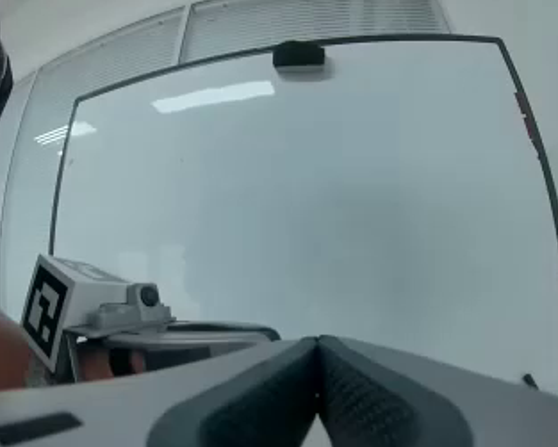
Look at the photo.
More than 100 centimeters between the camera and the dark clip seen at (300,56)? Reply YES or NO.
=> NO
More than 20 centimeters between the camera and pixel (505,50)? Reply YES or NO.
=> YES
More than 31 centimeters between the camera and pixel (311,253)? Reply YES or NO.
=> YES
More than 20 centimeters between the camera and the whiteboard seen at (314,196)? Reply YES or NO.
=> YES
